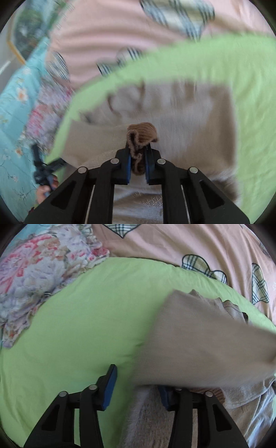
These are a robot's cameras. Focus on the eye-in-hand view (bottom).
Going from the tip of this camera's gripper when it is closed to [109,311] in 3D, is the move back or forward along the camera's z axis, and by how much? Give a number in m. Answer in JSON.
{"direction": "forward", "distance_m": 0.039}

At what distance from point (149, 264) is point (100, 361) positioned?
0.934 ft

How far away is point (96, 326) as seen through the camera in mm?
155

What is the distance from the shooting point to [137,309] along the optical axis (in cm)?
17.3

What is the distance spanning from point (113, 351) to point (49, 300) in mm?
227

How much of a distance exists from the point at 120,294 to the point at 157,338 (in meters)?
0.129

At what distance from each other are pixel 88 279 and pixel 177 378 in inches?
11.12

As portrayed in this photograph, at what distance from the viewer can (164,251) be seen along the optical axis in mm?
242

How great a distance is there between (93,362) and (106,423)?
0.079 meters

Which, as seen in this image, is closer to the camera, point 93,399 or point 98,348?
point 93,399

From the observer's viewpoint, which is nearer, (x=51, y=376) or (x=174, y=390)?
(x=174, y=390)

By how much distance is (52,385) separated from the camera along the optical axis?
102mm

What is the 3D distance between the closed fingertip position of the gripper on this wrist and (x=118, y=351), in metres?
0.030

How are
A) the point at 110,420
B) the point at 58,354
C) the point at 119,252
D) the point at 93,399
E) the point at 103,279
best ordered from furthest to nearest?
the point at 119,252
the point at 103,279
the point at 58,354
the point at 110,420
the point at 93,399

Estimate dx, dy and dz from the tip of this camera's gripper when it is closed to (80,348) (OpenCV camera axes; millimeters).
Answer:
(-78, -22, 5)

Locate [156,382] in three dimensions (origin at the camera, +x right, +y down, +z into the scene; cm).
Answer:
(1.8, 3.7, 8.6)

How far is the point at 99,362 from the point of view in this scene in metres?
0.127

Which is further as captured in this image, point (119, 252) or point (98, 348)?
point (119, 252)

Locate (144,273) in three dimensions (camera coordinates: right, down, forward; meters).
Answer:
(0.021, -0.163, 0.226)

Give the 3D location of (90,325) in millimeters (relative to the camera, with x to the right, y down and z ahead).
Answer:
(-71, -22, 155)

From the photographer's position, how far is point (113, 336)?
14.7 cm

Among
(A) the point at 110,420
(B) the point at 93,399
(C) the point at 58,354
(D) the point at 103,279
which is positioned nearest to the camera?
(B) the point at 93,399

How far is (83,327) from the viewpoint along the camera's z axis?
15.3cm

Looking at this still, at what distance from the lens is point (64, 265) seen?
186 millimetres

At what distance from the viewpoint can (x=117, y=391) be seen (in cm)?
11.1

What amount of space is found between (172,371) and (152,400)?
46 mm

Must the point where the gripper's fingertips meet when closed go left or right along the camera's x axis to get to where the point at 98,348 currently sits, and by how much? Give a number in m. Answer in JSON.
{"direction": "left", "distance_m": 0.050}
